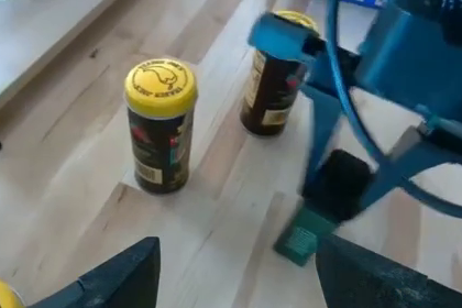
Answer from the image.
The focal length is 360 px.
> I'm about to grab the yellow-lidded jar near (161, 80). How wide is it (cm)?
4.4 cm wide.
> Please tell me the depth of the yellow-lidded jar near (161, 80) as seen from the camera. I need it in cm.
23.4 cm from the camera.
